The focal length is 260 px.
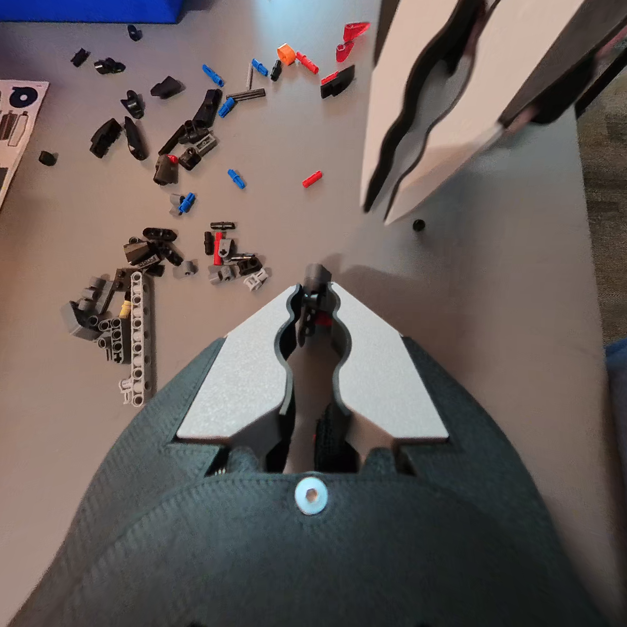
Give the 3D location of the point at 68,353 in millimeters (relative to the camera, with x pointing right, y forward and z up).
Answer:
(-164, 176, -27)

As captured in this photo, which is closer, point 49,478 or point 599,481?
point 599,481

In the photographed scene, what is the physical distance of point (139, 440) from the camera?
0.204ft

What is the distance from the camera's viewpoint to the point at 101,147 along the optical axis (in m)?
0.21

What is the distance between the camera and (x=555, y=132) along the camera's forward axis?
18.5 centimetres

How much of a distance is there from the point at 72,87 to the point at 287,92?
190 mm

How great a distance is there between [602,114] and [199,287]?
2.10 m

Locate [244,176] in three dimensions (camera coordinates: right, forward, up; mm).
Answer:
(-51, 197, 103)

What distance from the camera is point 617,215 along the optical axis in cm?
116.6

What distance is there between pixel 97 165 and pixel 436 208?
0.26 m

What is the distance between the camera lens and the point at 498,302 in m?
0.16

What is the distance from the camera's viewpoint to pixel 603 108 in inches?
51.10

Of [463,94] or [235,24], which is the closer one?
[463,94]

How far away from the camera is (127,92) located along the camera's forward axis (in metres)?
0.21

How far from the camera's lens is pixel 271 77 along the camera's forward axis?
212 mm

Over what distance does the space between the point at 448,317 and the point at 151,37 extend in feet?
1.14

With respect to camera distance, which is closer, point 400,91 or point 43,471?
point 400,91
